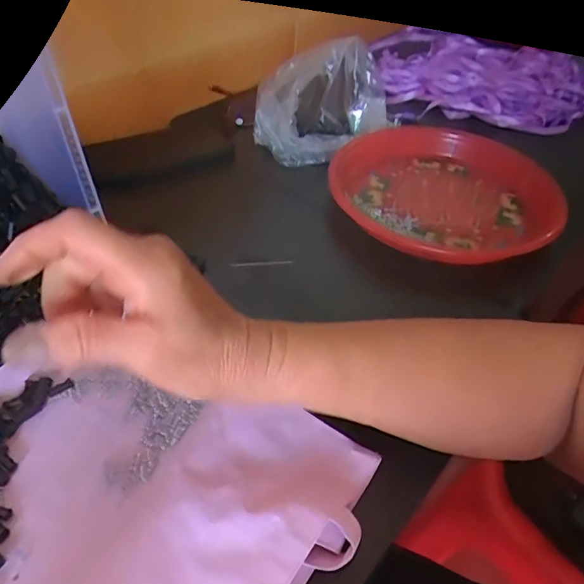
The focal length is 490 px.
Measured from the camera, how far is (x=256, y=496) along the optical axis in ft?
0.933

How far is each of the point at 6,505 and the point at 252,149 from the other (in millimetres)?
434

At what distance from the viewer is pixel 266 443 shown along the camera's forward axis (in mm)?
321

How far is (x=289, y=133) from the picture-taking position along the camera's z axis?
1.801ft

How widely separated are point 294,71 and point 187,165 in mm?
184

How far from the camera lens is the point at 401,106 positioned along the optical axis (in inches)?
28.23

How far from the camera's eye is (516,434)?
30.1cm

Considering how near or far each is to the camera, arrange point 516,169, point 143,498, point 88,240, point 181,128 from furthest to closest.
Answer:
point 181,128 → point 516,169 → point 143,498 → point 88,240

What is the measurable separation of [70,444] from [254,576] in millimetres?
149

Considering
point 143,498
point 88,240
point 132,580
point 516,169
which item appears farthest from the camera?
point 516,169

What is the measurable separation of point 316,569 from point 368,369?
0.110 metres

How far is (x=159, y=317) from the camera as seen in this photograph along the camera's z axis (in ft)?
0.745

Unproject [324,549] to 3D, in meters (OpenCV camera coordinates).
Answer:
(0.018, 0.141, 0.271)

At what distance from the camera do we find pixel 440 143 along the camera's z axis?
608 millimetres

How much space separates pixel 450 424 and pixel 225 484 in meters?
0.138

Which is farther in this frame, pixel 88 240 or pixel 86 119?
pixel 86 119

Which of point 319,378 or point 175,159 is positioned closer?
point 319,378

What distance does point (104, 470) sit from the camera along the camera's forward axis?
0.309m

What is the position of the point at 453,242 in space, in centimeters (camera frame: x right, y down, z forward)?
(15.9, -4.9, 48.6)

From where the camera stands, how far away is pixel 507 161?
0.551 meters

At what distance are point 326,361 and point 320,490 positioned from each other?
8.0cm

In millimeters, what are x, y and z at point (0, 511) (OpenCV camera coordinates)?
(-167, 126, 284)

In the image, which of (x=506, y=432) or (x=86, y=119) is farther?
(x=86, y=119)
